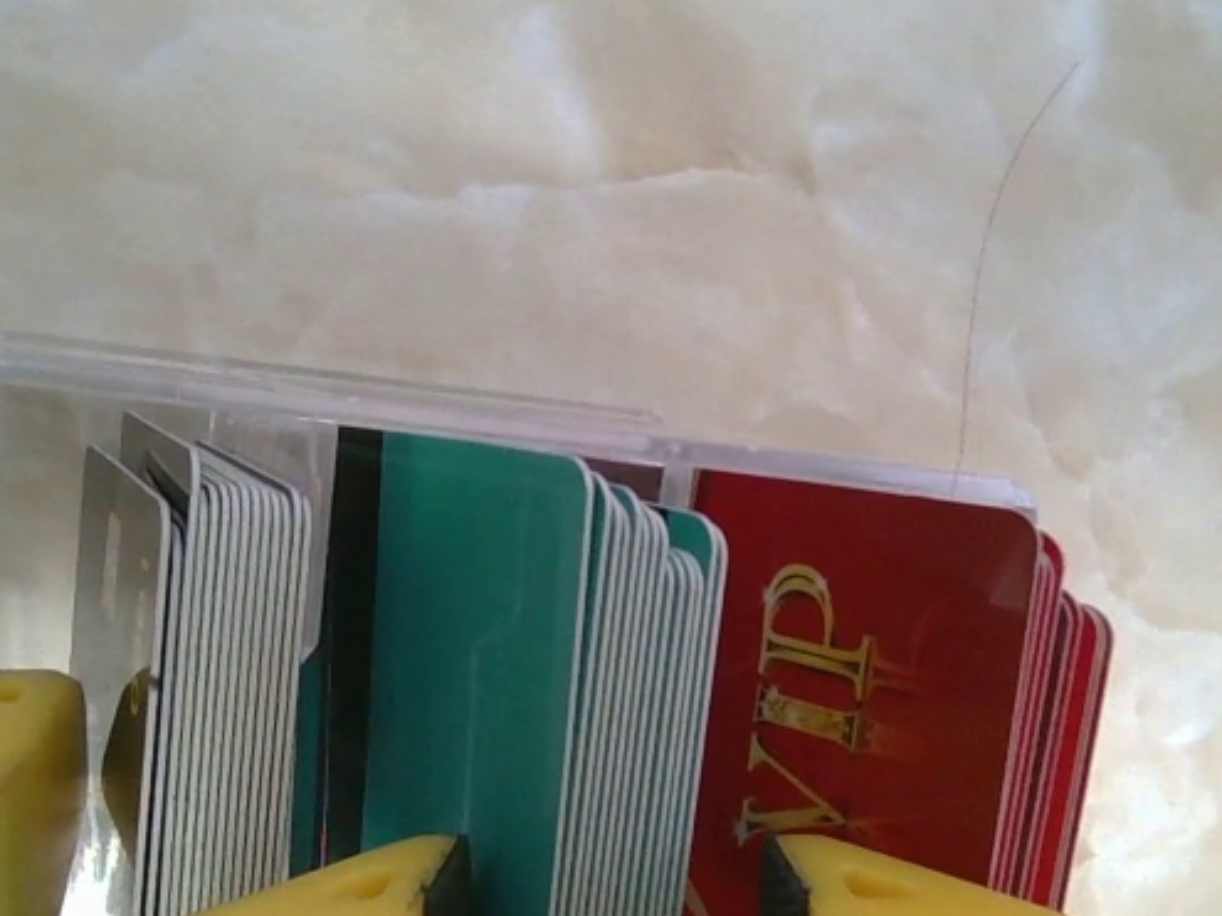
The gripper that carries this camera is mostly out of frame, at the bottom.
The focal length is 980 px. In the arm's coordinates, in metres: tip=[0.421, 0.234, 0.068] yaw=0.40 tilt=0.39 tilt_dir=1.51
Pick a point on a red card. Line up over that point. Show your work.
Red card: pixel (875, 606)
Going straight down, the gripper lands at: (621, 883)
Error right in the image ~ 0.025 m
Error up in the image ~ 0.026 m
Image right, in the arm's axes = (cos(yaw), sin(yaw)) = (cos(0.40), sin(0.40)) = (0.921, 0.389)
Image up, in the arm's axes = (-sin(yaw), cos(yaw)) = (-0.389, 0.921)
Move = error right * image right + error up * image up = 0.025 * (0.921, 0.389) + 0.026 * (-0.389, 0.921) = (0.013, 0.034) m
Goal = tip + move = (0.421, 0.234) + (0.013, 0.034) = (0.434, 0.268) m
Length of the move = sqrt(0.013**2 + 0.034**2) = 0.036 m
Lined up already (within 0.02 m)? 0.036 >= 0.02, so no
